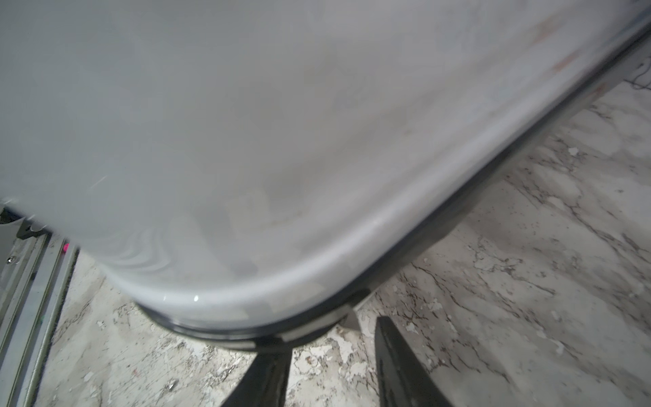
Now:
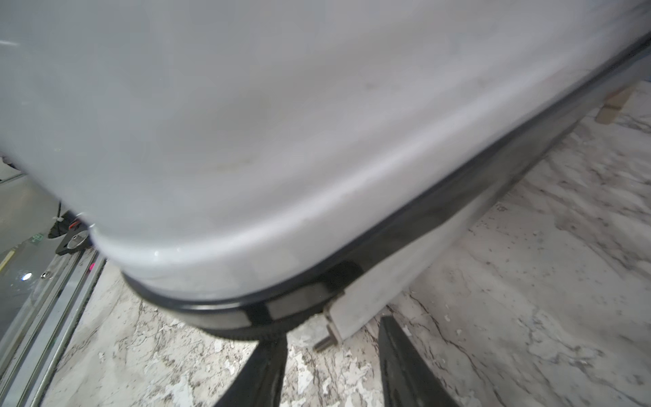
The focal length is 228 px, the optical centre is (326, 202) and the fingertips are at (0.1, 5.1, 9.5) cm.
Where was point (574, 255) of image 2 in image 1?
[507, 197]
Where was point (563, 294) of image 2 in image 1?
[499, 225]
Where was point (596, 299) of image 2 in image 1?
[520, 226]
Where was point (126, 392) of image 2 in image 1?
[136, 348]
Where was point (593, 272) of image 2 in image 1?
[519, 207]
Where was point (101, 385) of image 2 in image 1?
[107, 347]
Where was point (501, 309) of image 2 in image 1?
[456, 240]
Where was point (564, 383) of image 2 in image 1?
[497, 283]
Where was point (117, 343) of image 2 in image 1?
[116, 311]
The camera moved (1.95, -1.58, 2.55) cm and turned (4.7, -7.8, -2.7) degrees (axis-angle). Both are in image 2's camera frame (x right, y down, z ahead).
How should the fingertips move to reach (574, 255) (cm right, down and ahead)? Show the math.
Same point in image 1: (507, 197)
Lens distortion: small, but non-square pixels can throw off triangulation
Depth ~ 17.1 cm
Right of the camera ~ 18.6 cm
Down from the camera ~ 3.7 cm
Offset = (right, down, depth) - fingertips = (18.6, 3.7, 17.1) - (0.1, 5.1, 9.5) = (18.5, -1.4, 7.6) cm
Between the fingers? no
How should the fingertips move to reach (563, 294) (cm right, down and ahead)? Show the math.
Same point in image 1: (499, 225)
Lens distortion: small, but non-square pixels can throw off triangulation
Depth ~ 15.7 cm
Right of the camera ~ 16.4 cm
Down from the camera ~ 6.0 cm
Offset = (right, down, depth) - fingertips = (16.4, 6.0, 15.7) - (0.1, 5.1, 9.5) = (16.3, 0.9, 6.2) cm
Between the fingers? no
